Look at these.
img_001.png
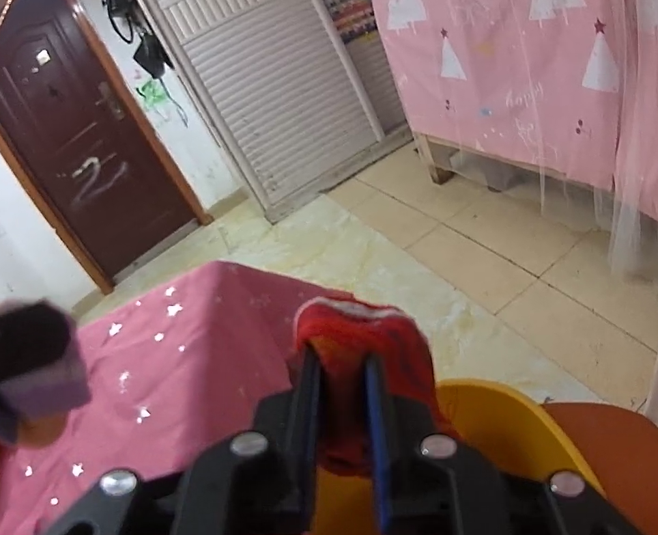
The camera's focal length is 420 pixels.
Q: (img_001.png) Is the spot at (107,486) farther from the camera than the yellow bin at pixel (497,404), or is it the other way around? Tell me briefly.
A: the yellow bin at pixel (497,404)
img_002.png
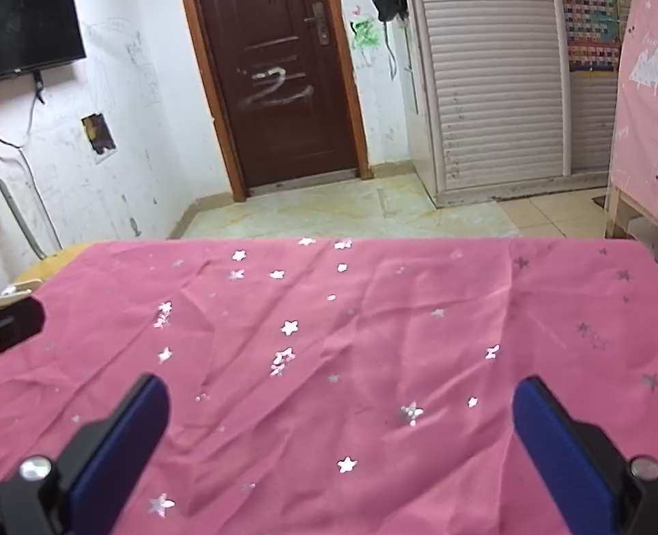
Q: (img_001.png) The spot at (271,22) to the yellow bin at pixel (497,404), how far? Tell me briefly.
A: Best guess: 1.99 m.
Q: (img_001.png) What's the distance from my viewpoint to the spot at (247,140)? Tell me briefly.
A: About 1.96 m.
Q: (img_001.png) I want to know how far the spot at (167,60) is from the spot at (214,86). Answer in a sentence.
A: I get 0.27 m.
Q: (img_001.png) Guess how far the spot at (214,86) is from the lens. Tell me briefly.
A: Somewhere near 1.79 m.
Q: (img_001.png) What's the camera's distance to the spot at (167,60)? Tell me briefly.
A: Looks like 1.70 m.
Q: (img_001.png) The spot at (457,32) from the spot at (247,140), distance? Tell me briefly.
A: approx 1.16 m
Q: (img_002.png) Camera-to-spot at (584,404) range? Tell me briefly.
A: Depth: 0.17 m.
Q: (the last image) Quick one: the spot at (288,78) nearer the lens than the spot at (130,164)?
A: No
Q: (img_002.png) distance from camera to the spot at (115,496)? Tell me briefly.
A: Approximately 0.07 m.
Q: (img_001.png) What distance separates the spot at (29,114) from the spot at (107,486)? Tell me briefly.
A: Approximately 2.79 m.
